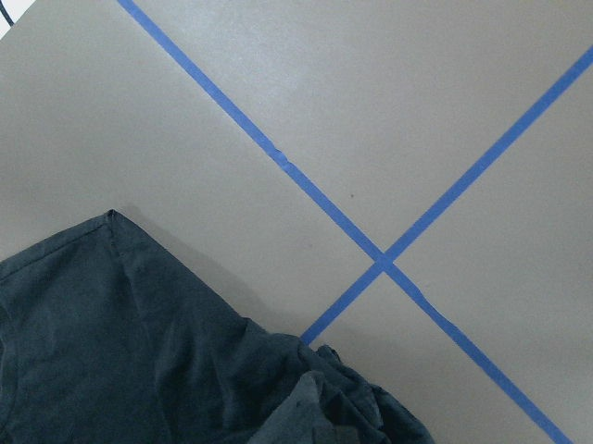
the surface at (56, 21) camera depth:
402 millimeters
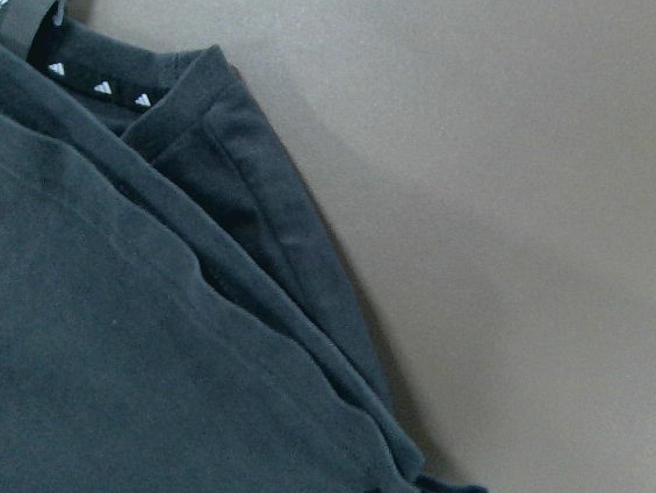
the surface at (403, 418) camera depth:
198 millimeters
